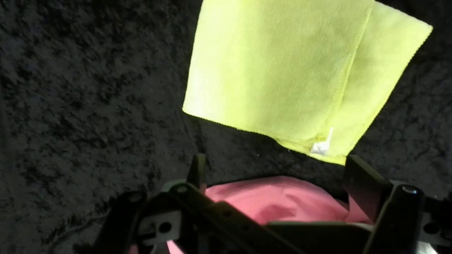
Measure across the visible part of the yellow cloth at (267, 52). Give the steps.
True size ≈ 20.6 cm
Edge pixels: (196, 27), (389, 95)
Size in pixels = √((389 - 196)² + (95 - 27)²) = 205 px
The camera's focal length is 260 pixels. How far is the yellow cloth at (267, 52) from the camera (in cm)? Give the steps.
Distance from the camera = focal length × true size / size in pixels = 260 × 20.6 / 205 = 26.1 cm
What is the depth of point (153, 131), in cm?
31.1
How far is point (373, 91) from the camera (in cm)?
26.3
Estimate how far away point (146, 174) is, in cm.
32.8
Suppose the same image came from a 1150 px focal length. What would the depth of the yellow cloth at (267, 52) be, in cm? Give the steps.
Distance from the camera = focal length × true size / size in pixels = 1150 × 20.6 / 205 = 115.6 cm
